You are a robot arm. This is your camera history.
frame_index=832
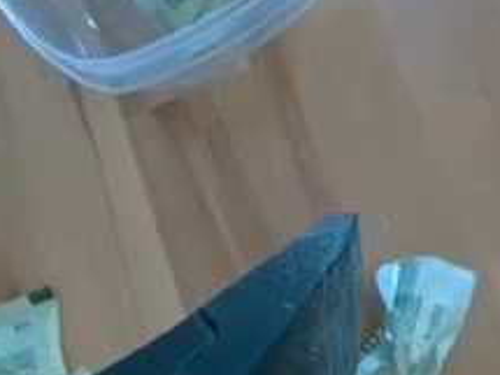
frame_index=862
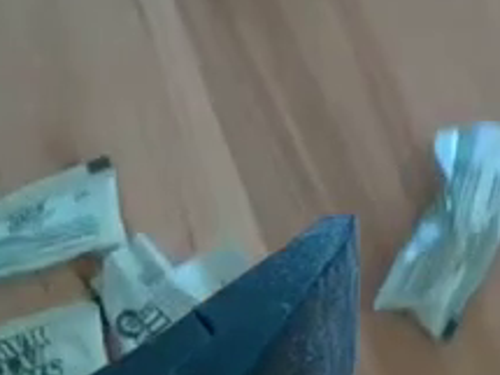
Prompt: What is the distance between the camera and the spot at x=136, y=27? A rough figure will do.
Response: 24 cm

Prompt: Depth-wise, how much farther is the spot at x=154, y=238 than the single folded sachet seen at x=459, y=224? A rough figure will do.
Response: 3 cm

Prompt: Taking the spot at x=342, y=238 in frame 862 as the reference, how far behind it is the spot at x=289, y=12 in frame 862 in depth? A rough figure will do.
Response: 13 cm

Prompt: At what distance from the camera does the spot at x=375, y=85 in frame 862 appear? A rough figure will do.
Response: 22 cm

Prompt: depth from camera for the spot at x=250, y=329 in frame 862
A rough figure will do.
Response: 8 cm

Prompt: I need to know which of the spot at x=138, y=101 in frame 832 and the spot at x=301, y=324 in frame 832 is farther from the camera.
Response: The spot at x=138, y=101 in frame 832

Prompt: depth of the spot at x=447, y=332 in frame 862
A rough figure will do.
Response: 21 cm

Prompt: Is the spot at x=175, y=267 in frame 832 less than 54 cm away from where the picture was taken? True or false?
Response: True

